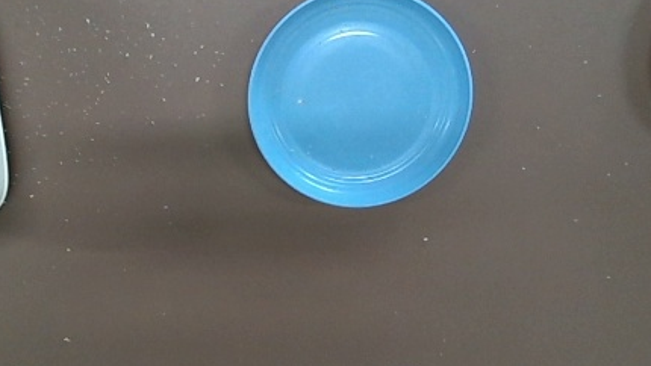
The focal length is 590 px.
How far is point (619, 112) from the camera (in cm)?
54.3
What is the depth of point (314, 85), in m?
0.532
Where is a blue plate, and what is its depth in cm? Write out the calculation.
Pixel: (361, 89)
Endpoints: (249, 96), (471, 96)
Span in pixels = 471 - 249 = 222 px
Physical span ≈ 19.7 cm
Distance = focal length × physical span / span in pixels = 590 × 19.7 / 222 = 52.4 cm
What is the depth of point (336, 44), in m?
0.523
